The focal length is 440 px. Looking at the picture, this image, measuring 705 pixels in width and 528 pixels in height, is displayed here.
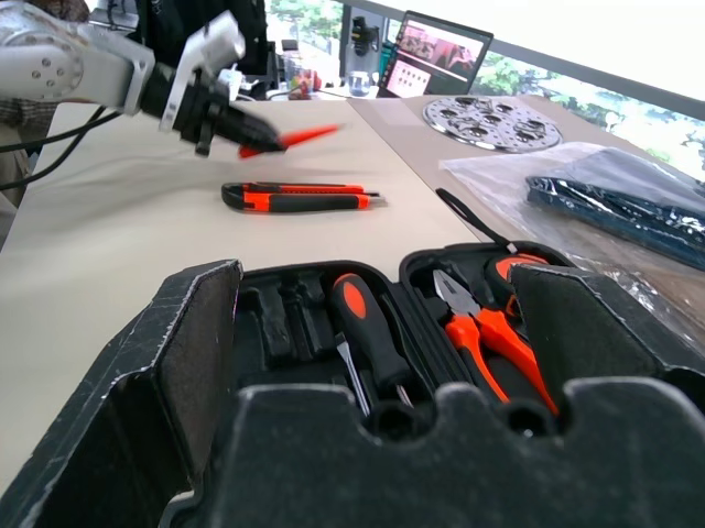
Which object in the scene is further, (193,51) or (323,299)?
(193,51)

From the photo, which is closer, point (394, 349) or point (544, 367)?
point (544, 367)

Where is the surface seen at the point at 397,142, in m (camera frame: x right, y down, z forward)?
(0.065, -0.157, 0.582)

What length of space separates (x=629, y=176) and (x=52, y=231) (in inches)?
21.60

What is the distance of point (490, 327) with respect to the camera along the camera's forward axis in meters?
0.277

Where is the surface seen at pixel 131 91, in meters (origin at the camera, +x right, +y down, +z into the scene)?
(-0.183, -0.142, 0.365)

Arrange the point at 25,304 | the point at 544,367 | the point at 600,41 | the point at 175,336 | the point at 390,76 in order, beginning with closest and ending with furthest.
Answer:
the point at 175,336 → the point at 544,367 → the point at 25,304 → the point at 600,41 → the point at 390,76

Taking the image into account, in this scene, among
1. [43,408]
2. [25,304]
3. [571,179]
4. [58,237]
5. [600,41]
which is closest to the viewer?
[43,408]

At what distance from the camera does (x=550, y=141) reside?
2.063 ft

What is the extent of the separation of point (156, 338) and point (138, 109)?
1.253ft

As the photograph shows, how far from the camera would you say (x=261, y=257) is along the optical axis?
14.00 inches

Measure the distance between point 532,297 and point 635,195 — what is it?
1.290ft

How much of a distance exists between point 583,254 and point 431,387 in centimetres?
22.9

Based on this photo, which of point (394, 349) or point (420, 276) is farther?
point (420, 276)

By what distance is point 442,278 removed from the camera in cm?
32.0

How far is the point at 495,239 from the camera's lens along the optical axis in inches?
13.81

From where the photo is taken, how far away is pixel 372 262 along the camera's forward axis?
36.7cm

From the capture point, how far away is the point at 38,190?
0.393 meters

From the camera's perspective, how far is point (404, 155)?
551 millimetres

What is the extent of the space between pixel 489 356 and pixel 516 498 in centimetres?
24.4

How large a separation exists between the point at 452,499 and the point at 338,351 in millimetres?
227

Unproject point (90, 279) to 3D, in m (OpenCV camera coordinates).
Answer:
(-0.187, 0.015, 0.314)

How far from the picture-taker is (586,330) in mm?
72
